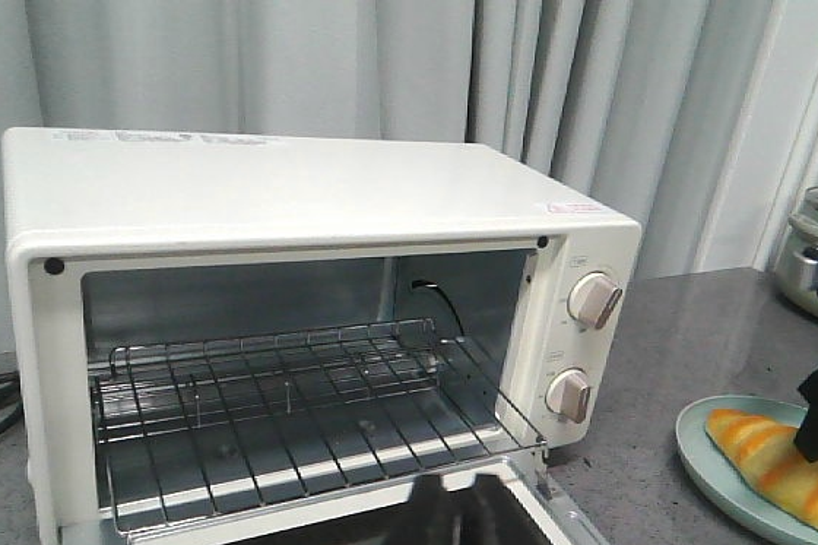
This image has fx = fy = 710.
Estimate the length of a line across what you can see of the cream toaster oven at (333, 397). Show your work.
Physical size: about 35.2 cm
Opposite edges: (27, 420), (601, 378)
Size in pixels = sqrt((601 - 27)^2 + (420 - 378)^2) = 576 px
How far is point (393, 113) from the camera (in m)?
0.681
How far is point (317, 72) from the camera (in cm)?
61.5
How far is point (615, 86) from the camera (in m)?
0.815
